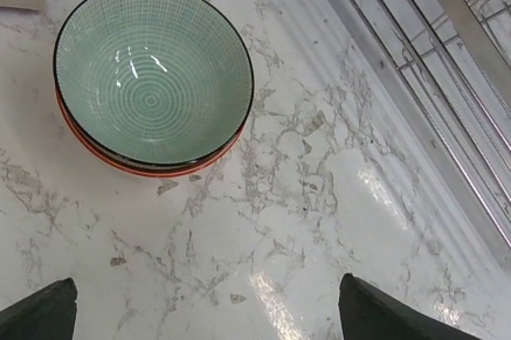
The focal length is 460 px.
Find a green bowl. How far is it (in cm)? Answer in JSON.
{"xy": [152, 71], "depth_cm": 29.8}
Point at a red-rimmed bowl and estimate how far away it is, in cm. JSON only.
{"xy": [144, 167], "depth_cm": 24.9}
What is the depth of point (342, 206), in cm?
34.7
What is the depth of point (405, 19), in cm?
39.3
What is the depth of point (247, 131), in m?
0.341
